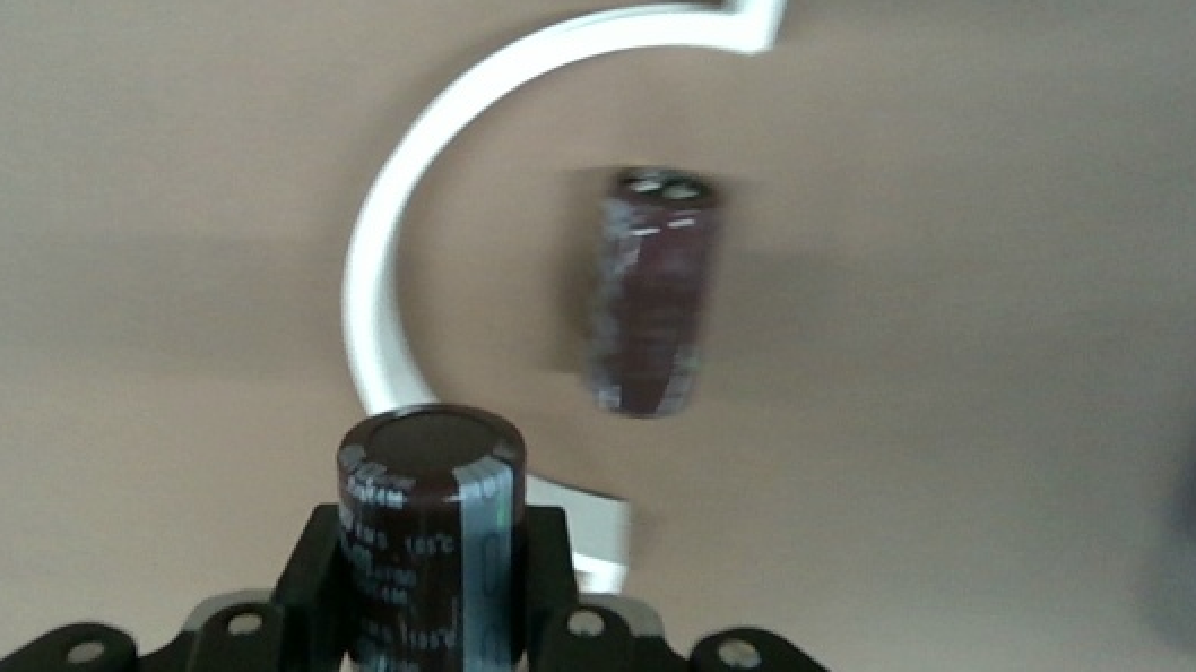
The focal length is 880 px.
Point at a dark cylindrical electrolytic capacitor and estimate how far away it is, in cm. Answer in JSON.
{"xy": [428, 571], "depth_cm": 12.6}
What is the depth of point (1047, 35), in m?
0.212
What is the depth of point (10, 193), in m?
0.256
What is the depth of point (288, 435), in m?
0.282
